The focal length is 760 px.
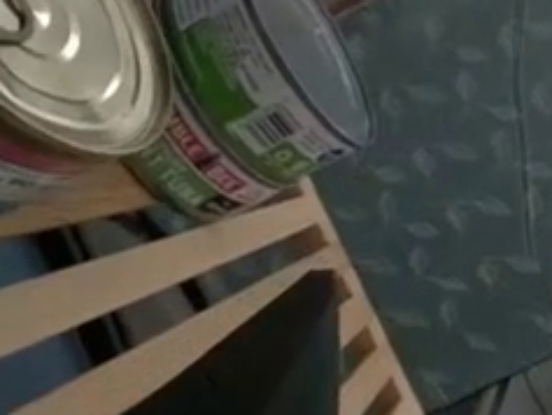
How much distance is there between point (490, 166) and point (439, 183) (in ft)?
0.415

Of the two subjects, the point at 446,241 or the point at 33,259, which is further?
the point at 446,241

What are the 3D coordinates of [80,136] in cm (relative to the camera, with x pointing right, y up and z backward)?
(-4.2, 1.6, -17.1)

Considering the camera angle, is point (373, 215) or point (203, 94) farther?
point (373, 215)

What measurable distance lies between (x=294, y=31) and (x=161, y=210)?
0.074 meters

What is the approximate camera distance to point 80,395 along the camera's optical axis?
19.6 centimetres

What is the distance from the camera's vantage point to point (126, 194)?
0.246 m

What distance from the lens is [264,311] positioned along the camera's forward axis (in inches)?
3.46

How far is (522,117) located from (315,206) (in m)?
1.424

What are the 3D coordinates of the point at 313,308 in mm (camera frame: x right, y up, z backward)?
(5, -11, -88)

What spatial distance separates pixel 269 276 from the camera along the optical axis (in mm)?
304

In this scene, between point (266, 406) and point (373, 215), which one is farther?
point (373, 215)

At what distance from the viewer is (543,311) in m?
1.717

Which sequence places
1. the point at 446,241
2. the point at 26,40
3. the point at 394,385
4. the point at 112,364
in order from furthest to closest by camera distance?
the point at 446,241
the point at 394,385
the point at 112,364
the point at 26,40

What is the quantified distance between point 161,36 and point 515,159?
1.588 m

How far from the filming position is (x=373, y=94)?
1.798 m

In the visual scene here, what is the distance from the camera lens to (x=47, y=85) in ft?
0.556

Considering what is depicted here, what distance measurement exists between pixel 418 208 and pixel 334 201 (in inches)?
8.14

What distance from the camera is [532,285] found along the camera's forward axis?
1.717 metres

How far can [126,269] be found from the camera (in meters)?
0.231

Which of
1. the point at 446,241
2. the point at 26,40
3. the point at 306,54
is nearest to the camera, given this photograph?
the point at 26,40

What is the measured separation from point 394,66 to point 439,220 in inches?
14.89

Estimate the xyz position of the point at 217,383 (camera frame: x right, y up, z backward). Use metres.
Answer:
(-0.005, -0.016, -0.071)
